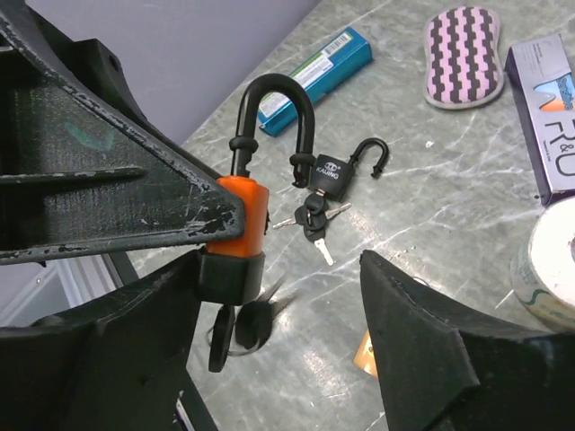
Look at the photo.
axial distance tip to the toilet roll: 6.6 cm
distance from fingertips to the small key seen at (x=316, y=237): 30.9 cm
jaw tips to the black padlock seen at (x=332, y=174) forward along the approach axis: 24.7 cm
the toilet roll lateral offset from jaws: Right by 20.1 cm
